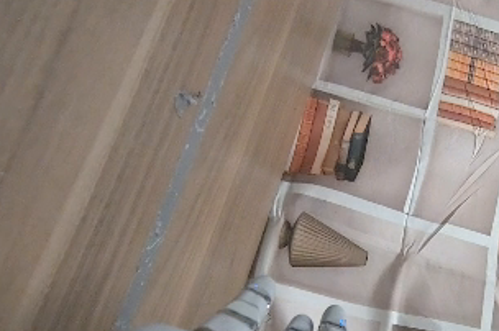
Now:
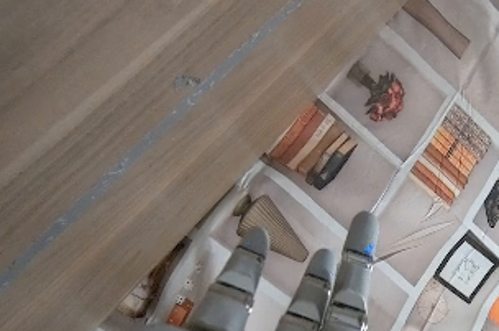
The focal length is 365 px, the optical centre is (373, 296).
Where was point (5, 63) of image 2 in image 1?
out of view
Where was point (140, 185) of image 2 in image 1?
[183, 251]
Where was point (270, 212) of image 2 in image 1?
[314, 228]
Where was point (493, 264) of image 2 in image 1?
out of view
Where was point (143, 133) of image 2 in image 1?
[165, 184]
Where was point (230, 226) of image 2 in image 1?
[282, 260]
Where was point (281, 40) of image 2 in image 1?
[263, 20]
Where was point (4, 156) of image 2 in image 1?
[22, 268]
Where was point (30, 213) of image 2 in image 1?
[84, 328]
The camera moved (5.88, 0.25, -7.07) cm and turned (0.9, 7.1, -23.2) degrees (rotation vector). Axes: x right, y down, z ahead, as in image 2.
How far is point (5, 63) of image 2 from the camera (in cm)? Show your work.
Match in image 1: out of view, so can't triangulate
Depth by eye ≈ 17.9 cm
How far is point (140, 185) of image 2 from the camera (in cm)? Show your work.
Match in image 1: (183, 251)
Lens distortion: small, but non-square pixels can throw off triangulation
Depth by eye ≈ 35.6 cm
